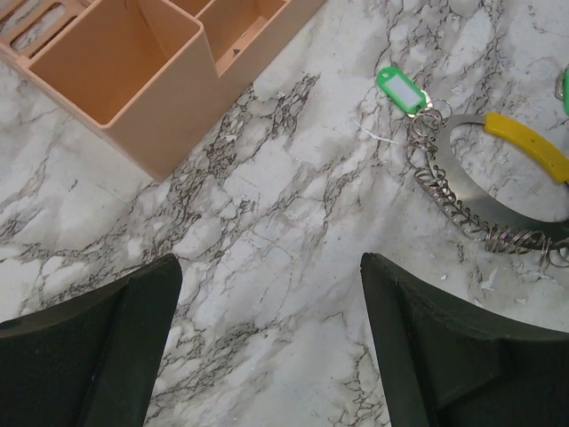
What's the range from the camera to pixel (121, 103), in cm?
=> 26.7 cm.
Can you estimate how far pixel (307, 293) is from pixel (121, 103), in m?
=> 0.202 m.
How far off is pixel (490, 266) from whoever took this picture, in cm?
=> 25.5 cm.
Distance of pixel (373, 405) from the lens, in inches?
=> 9.2 in.
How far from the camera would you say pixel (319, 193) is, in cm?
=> 26.8 cm.
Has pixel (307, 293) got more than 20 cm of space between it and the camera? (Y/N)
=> Y.
